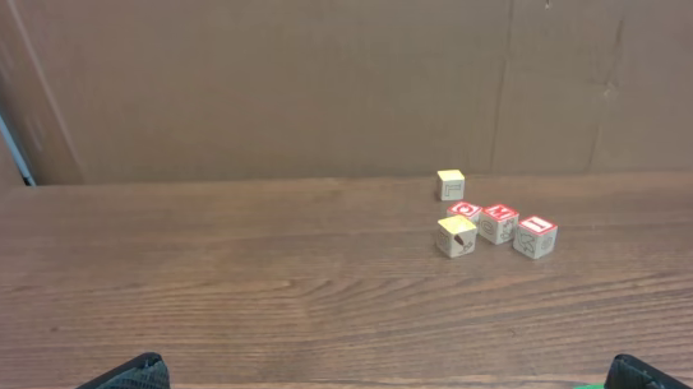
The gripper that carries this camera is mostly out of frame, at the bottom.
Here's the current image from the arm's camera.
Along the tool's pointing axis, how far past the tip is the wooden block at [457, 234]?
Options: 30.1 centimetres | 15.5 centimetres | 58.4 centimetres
30.1 centimetres

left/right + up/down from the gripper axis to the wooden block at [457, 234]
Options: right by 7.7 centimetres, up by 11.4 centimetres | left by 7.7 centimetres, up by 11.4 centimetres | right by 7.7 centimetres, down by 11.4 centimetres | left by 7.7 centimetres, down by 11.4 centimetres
right by 7.7 centimetres, down by 11.4 centimetres

